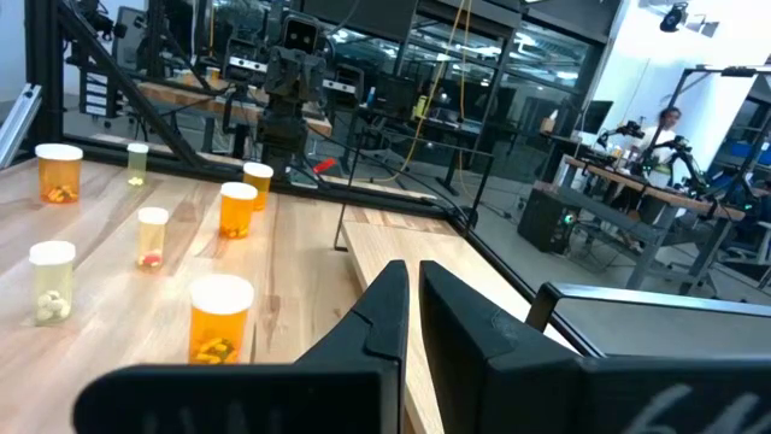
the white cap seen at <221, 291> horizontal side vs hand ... Left
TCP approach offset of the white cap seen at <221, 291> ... 0.160 metres
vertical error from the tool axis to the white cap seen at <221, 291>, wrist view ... Down by 0.103 metres
